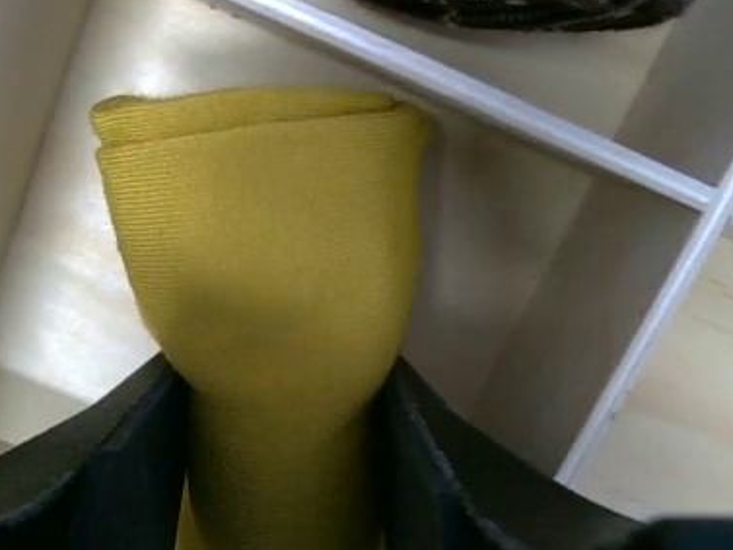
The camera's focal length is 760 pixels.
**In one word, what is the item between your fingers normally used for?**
Wearing

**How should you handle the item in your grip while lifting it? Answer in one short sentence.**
Hold all its layers together and lift it straight up so it does not unfold.

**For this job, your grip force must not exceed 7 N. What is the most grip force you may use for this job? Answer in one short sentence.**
The most grip force you may use is 7 N.

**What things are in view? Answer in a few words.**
Folded yellow sock, pale divided box, part of a dark item, black gripper fingers

**Depth reading at the mustard sock located at (x=271, y=273)? A rough figure will do.**
Somewhere near 11 centimetres.

